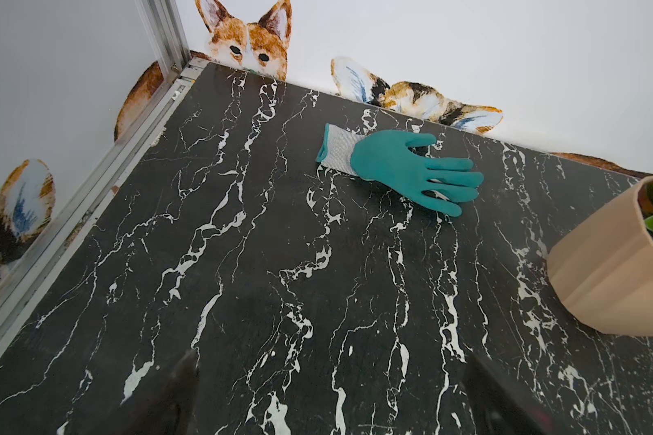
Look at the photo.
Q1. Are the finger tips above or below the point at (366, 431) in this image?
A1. The finger tips appear above the point at (366, 431) in the image.

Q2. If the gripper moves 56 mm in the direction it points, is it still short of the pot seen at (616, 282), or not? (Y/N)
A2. Y.

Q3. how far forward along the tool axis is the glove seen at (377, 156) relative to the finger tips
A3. 293 mm along the approach axis.

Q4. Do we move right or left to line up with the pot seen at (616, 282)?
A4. My answer: right.

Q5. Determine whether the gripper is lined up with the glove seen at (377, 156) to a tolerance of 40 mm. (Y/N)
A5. N.

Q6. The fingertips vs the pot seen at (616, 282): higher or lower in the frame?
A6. The fingertips are lower in the frame.

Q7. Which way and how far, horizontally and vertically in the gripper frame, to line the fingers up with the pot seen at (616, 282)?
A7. The gripper should go 263 mm to the right and 81 mm down.

